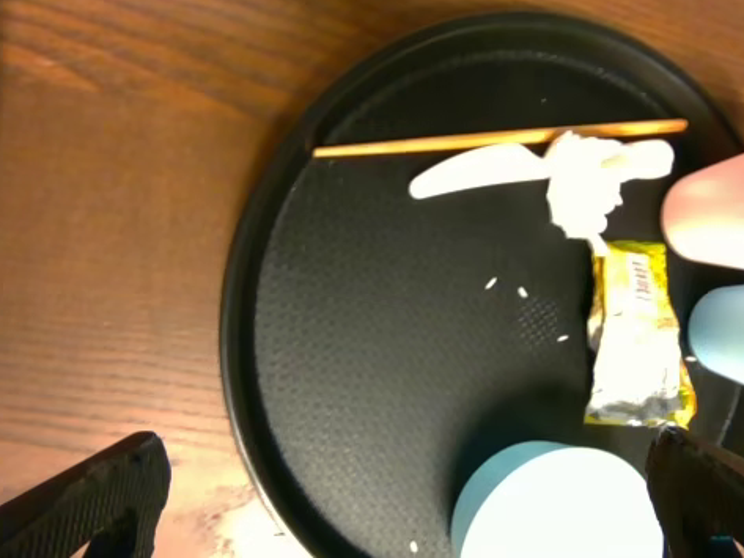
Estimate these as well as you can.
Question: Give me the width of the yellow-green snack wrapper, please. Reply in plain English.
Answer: That'd be about 2.1 inches.

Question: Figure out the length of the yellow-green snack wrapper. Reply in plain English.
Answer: Estimated 4.4 inches.

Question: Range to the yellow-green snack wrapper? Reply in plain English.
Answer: Roughly 11.9 inches.

